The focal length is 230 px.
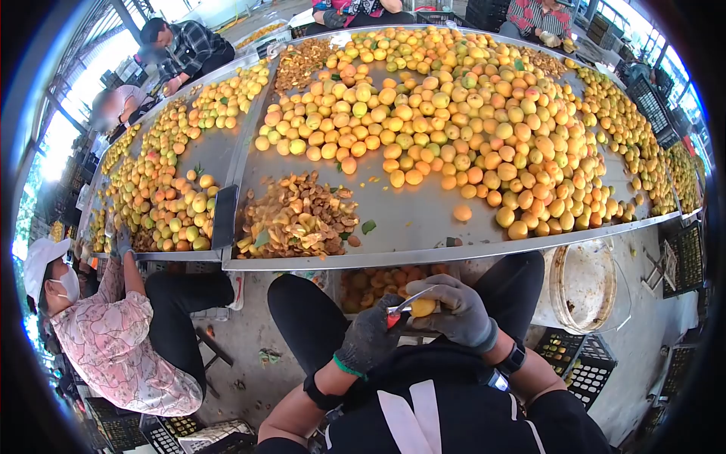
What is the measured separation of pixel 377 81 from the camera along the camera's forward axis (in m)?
0.754

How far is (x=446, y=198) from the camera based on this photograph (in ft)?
1.801

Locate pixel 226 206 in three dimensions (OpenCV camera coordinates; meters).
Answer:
(-0.351, -0.051, 0.502)

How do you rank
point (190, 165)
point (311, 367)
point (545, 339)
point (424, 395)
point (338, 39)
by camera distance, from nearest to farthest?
1. point (424, 395)
2. point (311, 367)
3. point (190, 165)
4. point (545, 339)
5. point (338, 39)

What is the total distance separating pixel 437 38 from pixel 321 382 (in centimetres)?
108.5

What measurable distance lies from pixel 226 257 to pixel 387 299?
40.0cm

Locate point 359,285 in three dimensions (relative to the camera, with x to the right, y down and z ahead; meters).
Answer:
(-0.023, 0.175, 0.677)

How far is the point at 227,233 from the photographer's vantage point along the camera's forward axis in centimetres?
48.3

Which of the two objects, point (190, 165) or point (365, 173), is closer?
point (365, 173)

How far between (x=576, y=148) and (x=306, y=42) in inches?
42.55

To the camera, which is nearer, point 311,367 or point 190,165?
point 311,367

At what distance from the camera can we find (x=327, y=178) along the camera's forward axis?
0.581 m

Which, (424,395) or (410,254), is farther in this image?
(410,254)

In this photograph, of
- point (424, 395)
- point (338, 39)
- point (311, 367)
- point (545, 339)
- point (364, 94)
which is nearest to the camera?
point (424, 395)

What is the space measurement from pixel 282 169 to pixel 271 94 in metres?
0.352

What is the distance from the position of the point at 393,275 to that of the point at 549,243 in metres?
0.431

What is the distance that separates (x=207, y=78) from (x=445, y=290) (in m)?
1.467

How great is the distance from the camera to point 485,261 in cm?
85.4

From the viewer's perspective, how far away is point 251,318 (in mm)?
847

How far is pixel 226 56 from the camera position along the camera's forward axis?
979 mm

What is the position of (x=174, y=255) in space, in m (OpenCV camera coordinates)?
(-0.535, 0.079, 0.475)

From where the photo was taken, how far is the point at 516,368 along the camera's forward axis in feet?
0.808

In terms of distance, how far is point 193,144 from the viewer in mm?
678
